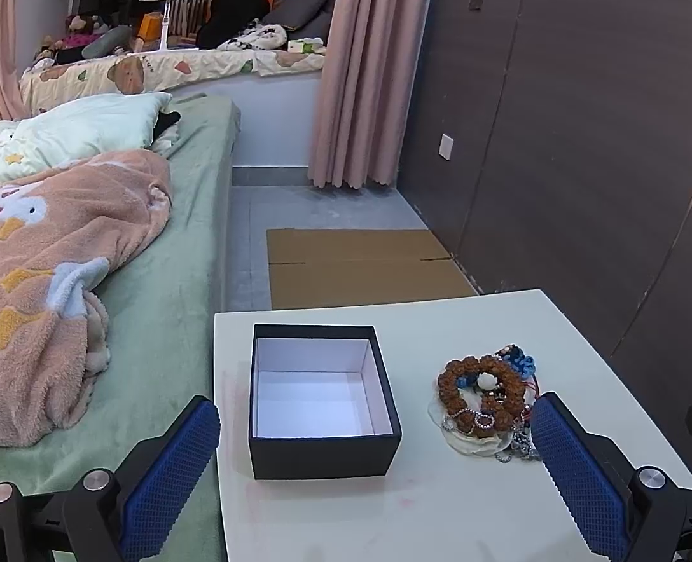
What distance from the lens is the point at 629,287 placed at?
70.1cm

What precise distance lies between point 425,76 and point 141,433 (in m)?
1.784

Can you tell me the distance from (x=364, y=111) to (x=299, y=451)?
1632 mm

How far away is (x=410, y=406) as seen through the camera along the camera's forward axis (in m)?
0.351

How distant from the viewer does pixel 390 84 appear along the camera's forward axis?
1616 mm

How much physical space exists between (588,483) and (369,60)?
1.739 meters

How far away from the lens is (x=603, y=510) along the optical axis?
0.191ft

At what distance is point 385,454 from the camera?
26.6 centimetres

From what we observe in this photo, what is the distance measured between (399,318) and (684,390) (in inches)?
25.16

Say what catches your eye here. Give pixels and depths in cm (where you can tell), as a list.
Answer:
- white table (405,549): 23.4 cm
- bed (23,276)
- black box (324,403): 34.1 cm
- dark wood wall (659,136): 58.1 cm

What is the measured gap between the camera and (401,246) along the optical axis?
59.95 inches

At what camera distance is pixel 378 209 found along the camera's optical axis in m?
1.792

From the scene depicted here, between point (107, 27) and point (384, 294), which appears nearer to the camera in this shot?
point (384, 294)

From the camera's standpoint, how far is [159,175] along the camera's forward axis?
2.059ft

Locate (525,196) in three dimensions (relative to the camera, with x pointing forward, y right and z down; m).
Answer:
(1.053, 0.525, -0.253)

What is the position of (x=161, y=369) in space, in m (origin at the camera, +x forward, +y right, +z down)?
(0.350, -0.184, 0.086)

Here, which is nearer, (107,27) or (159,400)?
(159,400)

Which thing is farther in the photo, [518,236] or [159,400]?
[518,236]
